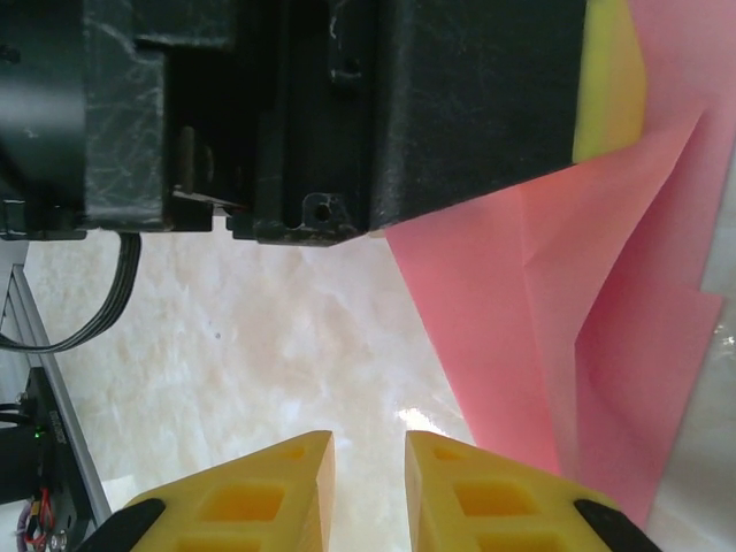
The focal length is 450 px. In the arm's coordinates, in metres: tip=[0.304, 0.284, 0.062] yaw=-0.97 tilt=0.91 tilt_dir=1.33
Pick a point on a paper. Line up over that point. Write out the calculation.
Paper: pixel (568, 319)
Going straight down, the gripper lands at: (488, 424)
Offset right in the image: about 0.026 m
Offset up in the image: about 0.029 m
Image right, in the arm's axes = (cos(yaw), sin(yaw)) = (cos(-0.97), sin(-0.97)) = (0.565, -0.825)
Image up, in the arm's axes = (-sin(yaw), cos(yaw)) = (0.825, 0.565)
Move = offset right * image right + offset up * image up = 0.026 * (0.565, -0.825) + 0.029 * (0.825, 0.565) = (0.039, -0.005) m
Goal = tip + move = (0.304, 0.284) + (0.039, -0.005) = (0.343, 0.279) m
Distance to move = sqrt(0.039^2 + (-0.005)^2) = 0.039 m
Lined up to begin with (within 0.02 m)? 0.039 >= 0.02, so no
